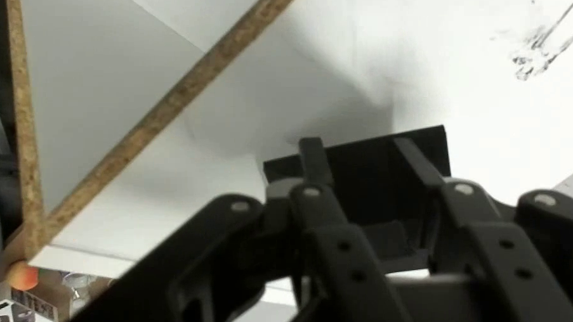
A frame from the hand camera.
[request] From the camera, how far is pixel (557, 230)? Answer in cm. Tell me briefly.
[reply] 11.6 centimeters, roughly.
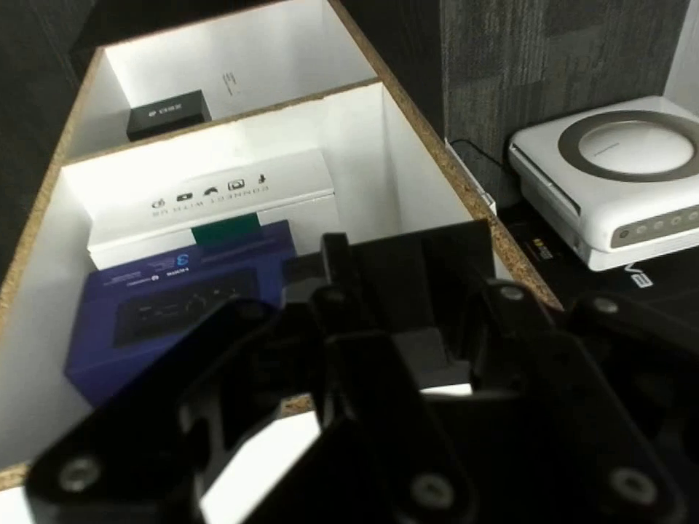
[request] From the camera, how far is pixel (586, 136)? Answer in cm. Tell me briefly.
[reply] 122.3 centimeters, roughly.
